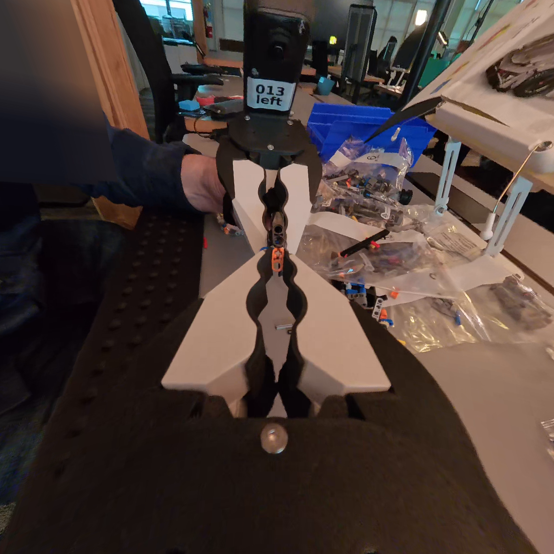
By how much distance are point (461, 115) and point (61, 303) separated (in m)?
0.636

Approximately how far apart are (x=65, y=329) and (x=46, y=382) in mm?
78

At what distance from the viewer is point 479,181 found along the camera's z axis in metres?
1.929

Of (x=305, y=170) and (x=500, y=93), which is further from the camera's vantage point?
(x=500, y=93)

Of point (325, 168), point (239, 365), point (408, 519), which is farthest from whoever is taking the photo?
point (325, 168)

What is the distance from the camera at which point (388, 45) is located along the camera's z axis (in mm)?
4465

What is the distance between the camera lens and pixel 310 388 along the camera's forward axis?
0.237 feet

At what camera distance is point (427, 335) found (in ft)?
0.893

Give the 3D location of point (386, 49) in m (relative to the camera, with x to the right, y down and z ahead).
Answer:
(2.117, -4.387, 4.482)

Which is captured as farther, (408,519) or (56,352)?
(56,352)

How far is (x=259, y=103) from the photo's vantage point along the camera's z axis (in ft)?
0.675

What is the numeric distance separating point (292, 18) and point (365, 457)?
218 millimetres

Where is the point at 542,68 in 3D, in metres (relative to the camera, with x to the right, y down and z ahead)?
(0.303, -0.238, 0.266)

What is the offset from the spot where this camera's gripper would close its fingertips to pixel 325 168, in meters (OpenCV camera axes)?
(0.114, -0.245, 0.404)

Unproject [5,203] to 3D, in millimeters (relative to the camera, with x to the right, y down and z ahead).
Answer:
(-321, -87, 275)

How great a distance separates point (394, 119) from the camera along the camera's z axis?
1.651 feet

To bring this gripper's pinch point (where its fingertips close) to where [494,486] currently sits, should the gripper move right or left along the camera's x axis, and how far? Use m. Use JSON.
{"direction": "right", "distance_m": 0.168}

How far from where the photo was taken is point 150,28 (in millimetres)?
1244

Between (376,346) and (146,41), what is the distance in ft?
5.649

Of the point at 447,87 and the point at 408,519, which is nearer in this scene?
the point at 408,519

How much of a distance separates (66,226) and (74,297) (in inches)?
6.53

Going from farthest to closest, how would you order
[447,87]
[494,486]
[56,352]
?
[447,87] > [56,352] > [494,486]

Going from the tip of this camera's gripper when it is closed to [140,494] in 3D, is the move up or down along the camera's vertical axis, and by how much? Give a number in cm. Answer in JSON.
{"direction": "down", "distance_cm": 5.4}

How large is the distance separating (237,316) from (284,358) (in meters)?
0.170

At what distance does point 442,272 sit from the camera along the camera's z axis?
32.4 cm

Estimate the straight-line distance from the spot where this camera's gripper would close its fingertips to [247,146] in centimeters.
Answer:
10.9

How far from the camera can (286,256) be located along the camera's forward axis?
0.407 ft
